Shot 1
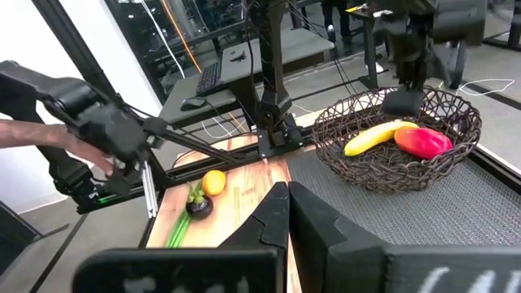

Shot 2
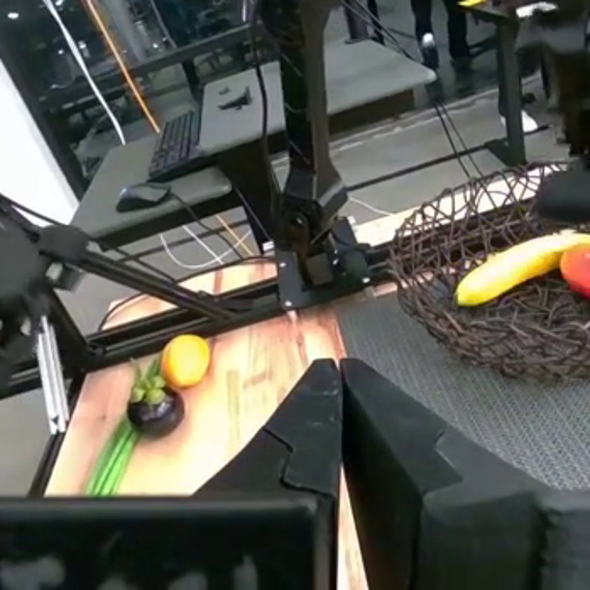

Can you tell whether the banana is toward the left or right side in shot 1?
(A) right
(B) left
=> A
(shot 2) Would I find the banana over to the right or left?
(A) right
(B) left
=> A
